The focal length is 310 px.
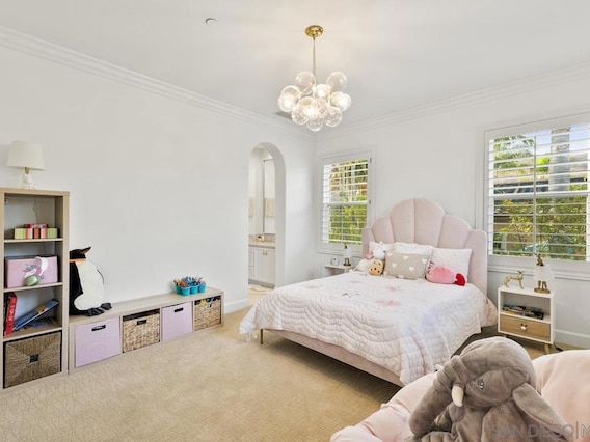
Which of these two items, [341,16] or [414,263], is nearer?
[341,16]

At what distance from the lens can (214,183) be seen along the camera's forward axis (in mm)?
4009

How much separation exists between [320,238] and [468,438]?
441 cm

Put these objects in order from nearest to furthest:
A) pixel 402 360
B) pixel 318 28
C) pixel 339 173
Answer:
1. pixel 402 360
2. pixel 318 28
3. pixel 339 173

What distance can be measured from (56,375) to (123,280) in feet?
3.18

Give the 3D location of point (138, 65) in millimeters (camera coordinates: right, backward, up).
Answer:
(-1549, -3042, 1535)

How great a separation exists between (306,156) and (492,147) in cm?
265

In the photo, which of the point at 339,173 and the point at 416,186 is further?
the point at 339,173

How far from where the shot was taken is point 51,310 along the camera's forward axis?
8.74ft

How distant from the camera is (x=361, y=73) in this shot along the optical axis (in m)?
3.22

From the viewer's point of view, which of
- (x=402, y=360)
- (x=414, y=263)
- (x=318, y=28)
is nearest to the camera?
(x=402, y=360)

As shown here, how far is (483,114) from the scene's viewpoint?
3734 mm

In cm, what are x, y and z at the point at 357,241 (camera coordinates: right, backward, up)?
(97, -489, -31)

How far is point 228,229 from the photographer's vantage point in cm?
419

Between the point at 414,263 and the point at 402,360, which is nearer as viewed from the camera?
the point at 402,360

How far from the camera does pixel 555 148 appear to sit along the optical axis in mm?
3295

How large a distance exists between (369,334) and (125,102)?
3.21 meters

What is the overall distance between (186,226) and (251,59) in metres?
2.00

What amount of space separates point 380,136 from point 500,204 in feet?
5.92

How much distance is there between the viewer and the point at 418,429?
1.13 meters

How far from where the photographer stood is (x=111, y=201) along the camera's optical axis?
3.10 meters

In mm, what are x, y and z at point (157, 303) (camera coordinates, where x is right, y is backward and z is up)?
(-1402, -3133, -839)

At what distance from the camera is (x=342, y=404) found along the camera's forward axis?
2194mm
